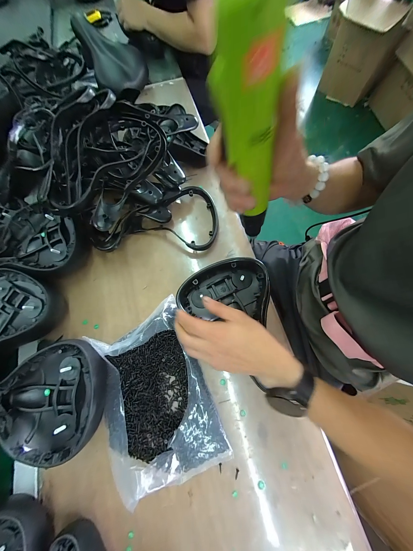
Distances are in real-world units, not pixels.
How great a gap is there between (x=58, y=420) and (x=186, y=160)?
67.3 cm

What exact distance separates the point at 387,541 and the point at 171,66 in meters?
1.36

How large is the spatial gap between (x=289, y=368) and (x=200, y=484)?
0.923 ft

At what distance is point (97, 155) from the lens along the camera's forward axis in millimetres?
386

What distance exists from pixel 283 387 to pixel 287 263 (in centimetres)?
34.6

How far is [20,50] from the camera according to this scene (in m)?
0.62

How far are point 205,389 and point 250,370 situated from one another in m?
0.16

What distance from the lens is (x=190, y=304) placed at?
370 mm

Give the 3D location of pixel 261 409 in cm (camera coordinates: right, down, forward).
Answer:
(10.3, 25.1, 35.3)

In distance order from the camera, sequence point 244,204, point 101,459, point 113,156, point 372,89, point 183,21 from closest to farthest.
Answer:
point 244,204
point 101,459
point 113,156
point 183,21
point 372,89

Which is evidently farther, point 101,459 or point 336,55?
point 336,55

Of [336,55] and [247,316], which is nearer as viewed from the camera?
[247,316]

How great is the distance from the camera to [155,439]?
1.114ft

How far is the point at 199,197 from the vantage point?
499 mm

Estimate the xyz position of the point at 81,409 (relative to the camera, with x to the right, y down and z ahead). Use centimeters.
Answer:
(-21.1, 22.6, 31.7)

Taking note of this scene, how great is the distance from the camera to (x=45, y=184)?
360mm

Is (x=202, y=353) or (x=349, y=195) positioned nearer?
(x=202, y=353)

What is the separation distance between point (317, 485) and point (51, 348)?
1.653ft

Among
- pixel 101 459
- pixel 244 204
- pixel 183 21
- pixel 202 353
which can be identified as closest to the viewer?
pixel 244 204

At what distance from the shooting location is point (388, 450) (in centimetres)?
21.6

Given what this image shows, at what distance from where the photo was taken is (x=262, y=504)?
0.31m

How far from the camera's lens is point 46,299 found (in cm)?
36.3

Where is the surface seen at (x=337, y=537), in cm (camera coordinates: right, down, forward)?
(20.5, 41.0, 29.5)
